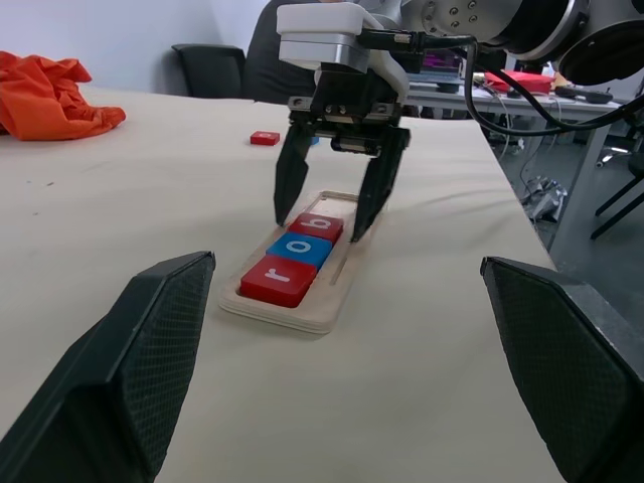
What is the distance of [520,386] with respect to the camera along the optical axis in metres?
0.084

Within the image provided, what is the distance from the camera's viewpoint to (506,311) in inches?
3.60

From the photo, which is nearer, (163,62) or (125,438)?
(125,438)

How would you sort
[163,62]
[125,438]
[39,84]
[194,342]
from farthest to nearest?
1. [163,62]
2. [39,84]
3. [194,342]
4. [125,438]

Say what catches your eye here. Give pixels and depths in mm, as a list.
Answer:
- wooden tray (301, 318): 184 mm

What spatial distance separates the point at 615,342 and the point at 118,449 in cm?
7.9

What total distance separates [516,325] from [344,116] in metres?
0.175

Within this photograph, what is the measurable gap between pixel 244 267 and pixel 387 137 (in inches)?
4.50

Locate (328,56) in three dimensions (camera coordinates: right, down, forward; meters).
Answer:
(0.003, -0.087, 0.184)

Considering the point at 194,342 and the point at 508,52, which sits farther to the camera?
the point at 508,52

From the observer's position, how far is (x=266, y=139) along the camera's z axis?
471mm

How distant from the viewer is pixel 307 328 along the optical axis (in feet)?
0.610

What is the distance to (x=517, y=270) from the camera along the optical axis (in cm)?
8.8

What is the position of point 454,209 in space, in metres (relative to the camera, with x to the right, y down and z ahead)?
(0.113, -0.029, 0.336)

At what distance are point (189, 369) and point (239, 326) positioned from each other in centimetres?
10.6

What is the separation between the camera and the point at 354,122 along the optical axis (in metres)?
0.237

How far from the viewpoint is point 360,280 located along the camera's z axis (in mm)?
233

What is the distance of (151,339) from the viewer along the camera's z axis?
66 mm
